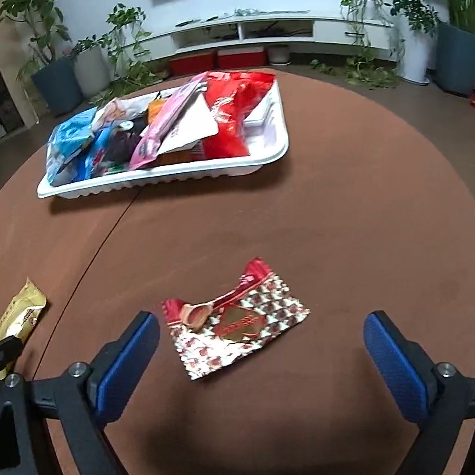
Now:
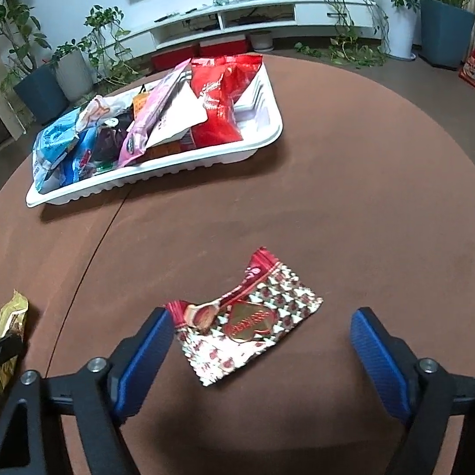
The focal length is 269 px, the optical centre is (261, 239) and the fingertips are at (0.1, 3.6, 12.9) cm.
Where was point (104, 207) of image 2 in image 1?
[112, 206]
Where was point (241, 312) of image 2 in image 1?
[232, 314]
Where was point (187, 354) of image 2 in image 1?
[179, 349]
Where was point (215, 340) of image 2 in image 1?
[206, 339]
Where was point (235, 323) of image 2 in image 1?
[226, 324]
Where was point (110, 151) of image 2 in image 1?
[122, 153]
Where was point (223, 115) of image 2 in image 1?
[233, 129]
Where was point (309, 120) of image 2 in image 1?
[315, 140]
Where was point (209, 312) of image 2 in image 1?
[203, 313]
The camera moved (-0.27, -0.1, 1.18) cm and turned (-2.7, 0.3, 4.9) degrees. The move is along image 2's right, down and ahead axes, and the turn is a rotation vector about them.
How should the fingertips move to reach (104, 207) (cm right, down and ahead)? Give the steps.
Match in image 1: (112, 206)
Lens distortion: too large to triangulate
Depth ≈ 22.4 cm
Right of the camera ≈ -15.0 cm
Down from the camera ≈ -3.0 cm
From the fingertips = (right, down, depth) − fingertips = (-15.0, -3.0, 22.4) − (0.1, 3.6, 12.9) = (-15.1, -6.6, 9.5) cm
Between the fingers? no
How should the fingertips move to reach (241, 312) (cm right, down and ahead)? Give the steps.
Match in image 1: (232, 314)
Lens distortion: small
Without the rotation = (232, 314) rotated by (2.7, -0.3, -4.9) degrees = (237, 303)
Disparity in y = 303 − 312 = -9 px, too small to triangulate
Depth ≈ 14.0 cm
Right of the camera = (x − centre x) × depth ÷ focal length = (241 − 261) × 14.0 ÷ 269 = -1.0 cm
Down from the camera = (y − centre y) × depth ÷ focal length = (312 − 239) × 14.0 ÷ 269 = 3.8 cm
From the fingertips = (right, down, depth) − fingertips = (-1.0, 3.8, 14.0) − (0.1, 3.6, 12.9) = (-1.1, 0.2, 1.1) cm
Between the fingers? maybe
